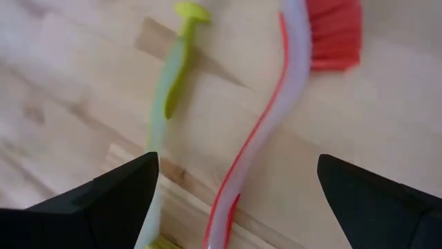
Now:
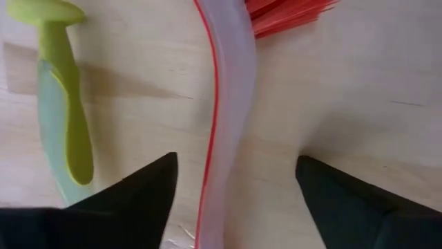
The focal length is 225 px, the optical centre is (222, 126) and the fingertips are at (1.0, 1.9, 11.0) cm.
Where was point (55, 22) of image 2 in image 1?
[195, 20]
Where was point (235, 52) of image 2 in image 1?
[294, 74]
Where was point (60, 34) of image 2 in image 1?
[192, 27]
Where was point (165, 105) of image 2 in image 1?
[237, 89]
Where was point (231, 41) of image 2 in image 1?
[294, 66]
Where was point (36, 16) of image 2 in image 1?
[188, 14]
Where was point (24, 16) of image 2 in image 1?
[184, 10]
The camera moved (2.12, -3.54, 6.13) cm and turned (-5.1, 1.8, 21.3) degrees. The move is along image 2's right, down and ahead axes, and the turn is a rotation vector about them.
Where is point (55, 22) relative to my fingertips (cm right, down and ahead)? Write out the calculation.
Same point in image 1: (195, 20)
Lens distortion: small
Without the rotation = (195, 20) rotated by (5.1, -1.8, -21.3) degrees = (144, 14)
Disparity in x = 144 - 55 = 89 px
Pixels from centre = 144 - 222 = -78 px
Depth = (focal length × move right - pixels from centre × move ahead) / disparity = (225 × 2.12 - (-78) × 6.13) / 89 = (477 - (-478.14)) / 89 = 955.14 / 89 = 10.7 cm
Right of the camera ≈ -8.1 cm
Down from the camera ≈ -5.0 cm
Offset = (right, down, depth) - fingertips = (-8.1, -5.0, 10.7) - (1.0, 1.9, 11.0) = (-9.1, -6.9, -0.3) cm
Between the fingers? no
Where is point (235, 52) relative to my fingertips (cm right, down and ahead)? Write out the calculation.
Same point in image 1: (294, 74)
Lens distortion: small
Without the rotation = (294, 74) rotated by (5.1, -1.8, -21.3) degrees = (261, 31)
Disparity in x = 261 - 235 = 26 px
Pixels from centre = 261 - 222 = 39 px
Depth = (focal length × move right - pixels from centre × move ahead) / disparity = (225 × 2.12 - 39 × 6.13) / 26 = (477 - 239.07) / 26 = 237.93 / 26 = 9.2 cm
Right of the camera = (x - centre x) × depth / focal length = (235 - 222) × 9.2 / 225 = 0.5 cm
Down from the camera = (y - centre y) × depth / focal length = (52 - 126) × 9.2 / 225 = -3.0 cm
Offset = (right, down, depth) - fingertips = (0.5, -3.0, 9.2) - (1.0, 1.9, 11.0) = (-0.5, -4.9, -1.8) cm
Between the fingers? no
